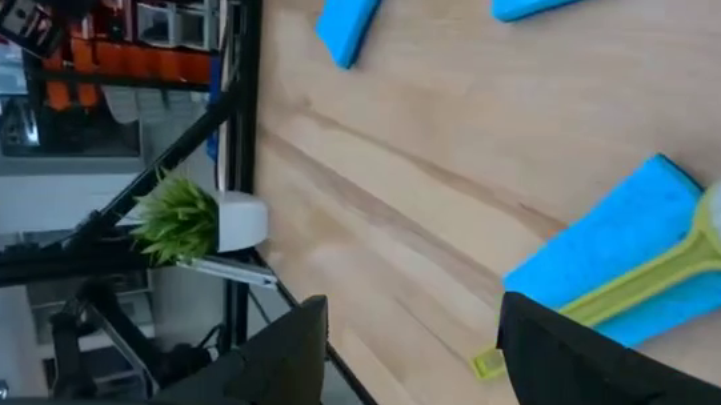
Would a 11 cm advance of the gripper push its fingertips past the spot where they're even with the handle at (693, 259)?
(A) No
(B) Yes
B

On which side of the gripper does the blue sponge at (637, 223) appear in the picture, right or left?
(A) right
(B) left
A

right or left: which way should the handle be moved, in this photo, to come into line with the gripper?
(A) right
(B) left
B

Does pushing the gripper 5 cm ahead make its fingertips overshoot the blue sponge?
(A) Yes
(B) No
B

